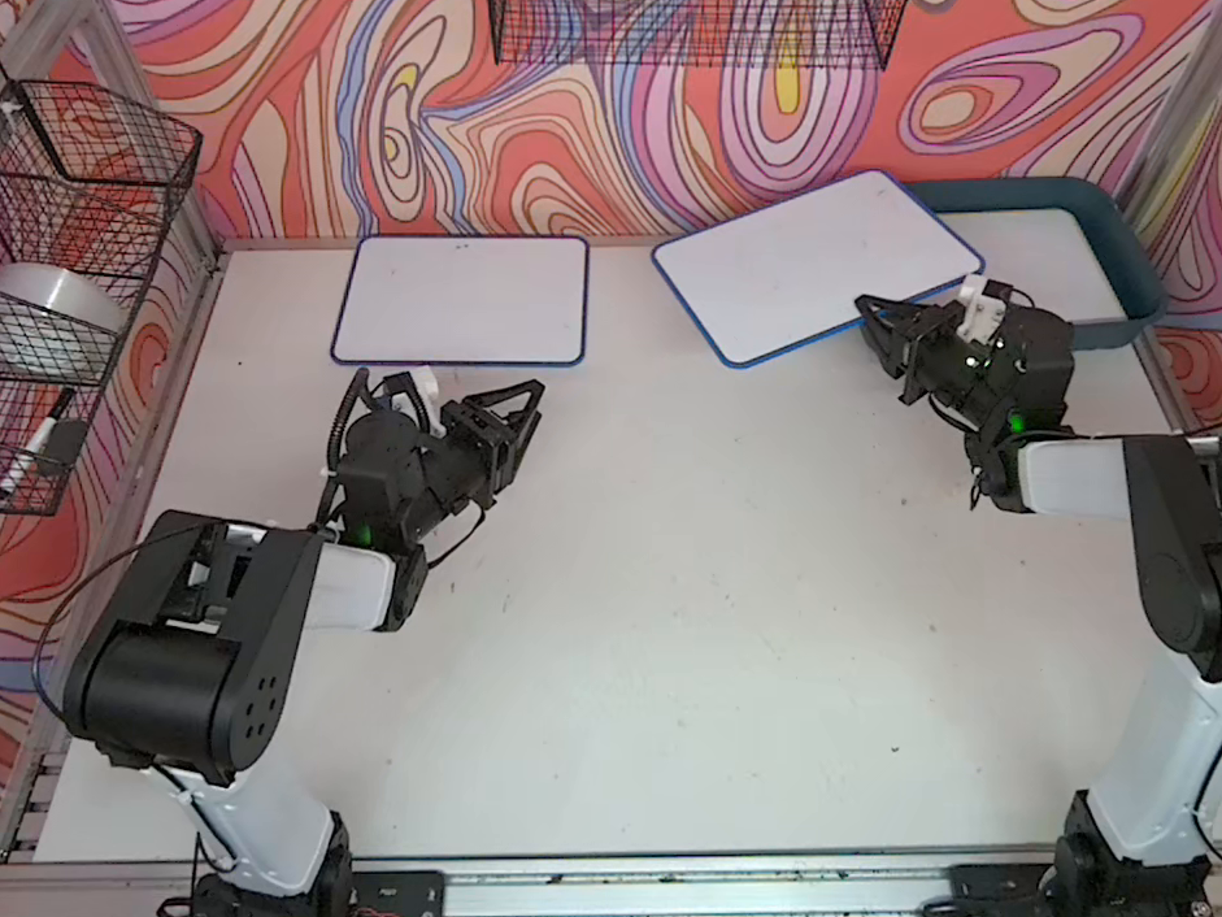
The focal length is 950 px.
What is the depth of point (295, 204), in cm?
121.6
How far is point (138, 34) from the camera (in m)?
1.026
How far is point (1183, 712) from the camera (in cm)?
57.0
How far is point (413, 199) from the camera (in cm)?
121.9
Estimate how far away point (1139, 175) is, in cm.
117.0
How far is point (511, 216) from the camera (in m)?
1.238
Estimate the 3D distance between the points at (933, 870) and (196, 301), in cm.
103.4
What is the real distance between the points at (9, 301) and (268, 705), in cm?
38.9
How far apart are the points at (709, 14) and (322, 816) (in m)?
0.832
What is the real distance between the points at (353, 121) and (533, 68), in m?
0.226
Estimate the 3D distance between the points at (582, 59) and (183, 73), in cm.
44.6
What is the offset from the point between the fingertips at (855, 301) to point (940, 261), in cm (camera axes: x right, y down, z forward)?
10.9, -4.6, 6.7
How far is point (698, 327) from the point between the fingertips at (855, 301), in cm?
16.0
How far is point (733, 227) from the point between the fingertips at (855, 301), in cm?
17.9
